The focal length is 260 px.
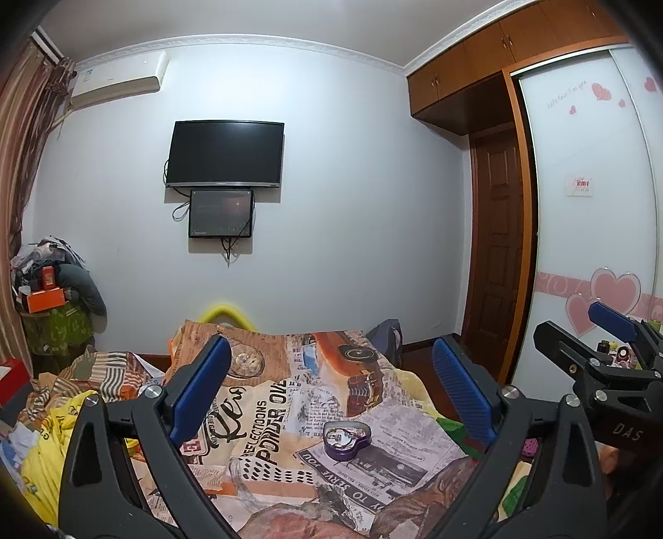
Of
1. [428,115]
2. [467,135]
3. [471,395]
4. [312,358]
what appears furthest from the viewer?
[467,135]

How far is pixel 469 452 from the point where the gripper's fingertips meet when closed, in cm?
47.9

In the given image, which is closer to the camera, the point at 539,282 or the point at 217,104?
the point at 539,282

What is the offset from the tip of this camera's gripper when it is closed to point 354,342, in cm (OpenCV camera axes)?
(8.6, 26.7, 86.2)

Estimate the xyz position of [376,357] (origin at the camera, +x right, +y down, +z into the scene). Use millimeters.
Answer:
(164, 334, 896)

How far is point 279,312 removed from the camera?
1632 mm

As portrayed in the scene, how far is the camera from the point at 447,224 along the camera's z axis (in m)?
2.06

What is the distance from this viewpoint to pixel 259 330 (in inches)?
62.88

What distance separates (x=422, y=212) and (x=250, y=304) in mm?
1477

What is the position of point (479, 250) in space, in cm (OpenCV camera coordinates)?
(130.1, -15.0, 199.7)

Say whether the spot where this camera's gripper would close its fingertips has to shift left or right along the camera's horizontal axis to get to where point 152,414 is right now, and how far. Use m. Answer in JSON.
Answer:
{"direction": "left", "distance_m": 0.059}

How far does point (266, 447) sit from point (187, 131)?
163.0 cm

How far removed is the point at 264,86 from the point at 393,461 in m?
2.00

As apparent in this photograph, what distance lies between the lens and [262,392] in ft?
1.81

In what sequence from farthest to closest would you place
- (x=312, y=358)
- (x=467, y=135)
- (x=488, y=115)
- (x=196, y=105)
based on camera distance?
(x=467, y=135)
(x=488, y=115)
(x=196, y=105)
(x=312, y=358)

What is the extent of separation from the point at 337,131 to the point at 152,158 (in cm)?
128.2

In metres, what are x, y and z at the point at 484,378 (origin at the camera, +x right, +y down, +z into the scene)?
(0.060, 0.044, 0.081)

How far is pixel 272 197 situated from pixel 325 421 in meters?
1.35

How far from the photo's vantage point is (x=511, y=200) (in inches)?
64.21

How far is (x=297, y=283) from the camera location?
165.3 cm

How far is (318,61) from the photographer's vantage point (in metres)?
1.50

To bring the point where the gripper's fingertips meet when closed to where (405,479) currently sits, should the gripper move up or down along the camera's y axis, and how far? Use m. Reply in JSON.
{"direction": "down", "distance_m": 0.326}

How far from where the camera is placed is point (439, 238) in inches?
80.50

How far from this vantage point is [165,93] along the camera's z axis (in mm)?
1154

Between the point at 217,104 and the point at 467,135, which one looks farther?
the point at 467,135

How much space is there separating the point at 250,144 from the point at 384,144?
3.258 ft

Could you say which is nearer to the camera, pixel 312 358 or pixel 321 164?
pixel 312 358
